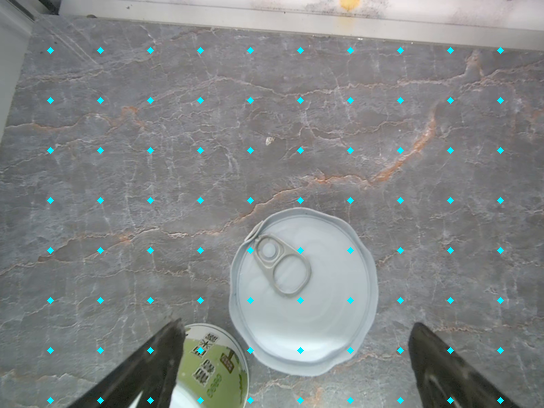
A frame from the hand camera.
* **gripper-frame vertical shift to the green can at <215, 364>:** Down: 2.2 inches.
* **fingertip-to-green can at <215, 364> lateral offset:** Left: 1.9 inches.
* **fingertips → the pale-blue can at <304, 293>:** 0.9 inches.
